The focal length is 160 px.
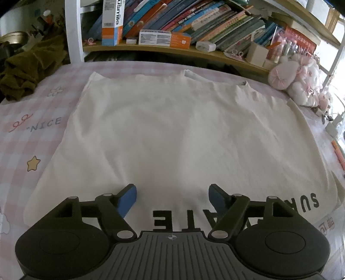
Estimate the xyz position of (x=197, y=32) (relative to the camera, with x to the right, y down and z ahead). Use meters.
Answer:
(0.079, -0.362, 0.404)

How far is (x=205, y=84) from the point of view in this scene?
0.32m

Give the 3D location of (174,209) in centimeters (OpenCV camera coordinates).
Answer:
(0.2, 6.2, 15.4)

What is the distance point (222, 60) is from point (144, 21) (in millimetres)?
262

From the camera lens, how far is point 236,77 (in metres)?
0.39

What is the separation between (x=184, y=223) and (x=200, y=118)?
164mm

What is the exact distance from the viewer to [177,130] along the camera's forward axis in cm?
22.5

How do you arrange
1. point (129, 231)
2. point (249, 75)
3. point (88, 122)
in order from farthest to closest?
point (249, 75) → point (88, 122) → point (129, 231)

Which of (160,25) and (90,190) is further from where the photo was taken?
(160,25)

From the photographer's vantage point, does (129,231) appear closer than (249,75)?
Yes

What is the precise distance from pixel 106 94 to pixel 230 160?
230 mm

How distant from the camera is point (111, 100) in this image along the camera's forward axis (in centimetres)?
24.5

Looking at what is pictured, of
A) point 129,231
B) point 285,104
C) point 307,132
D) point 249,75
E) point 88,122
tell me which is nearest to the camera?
point 129,231

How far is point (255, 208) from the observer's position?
3.30 inches

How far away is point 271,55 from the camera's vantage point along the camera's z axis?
0.41m

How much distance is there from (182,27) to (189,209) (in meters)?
0.48

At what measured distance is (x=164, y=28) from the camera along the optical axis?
383mm

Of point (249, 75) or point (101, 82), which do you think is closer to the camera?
point (101, 82)

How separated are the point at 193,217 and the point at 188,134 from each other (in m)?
0.12

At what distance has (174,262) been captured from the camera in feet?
0.15

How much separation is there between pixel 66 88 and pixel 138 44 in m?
0.23

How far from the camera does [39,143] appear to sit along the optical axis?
178 millimetres

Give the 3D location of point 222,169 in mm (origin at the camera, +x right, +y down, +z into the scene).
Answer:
(63, 27, 195)
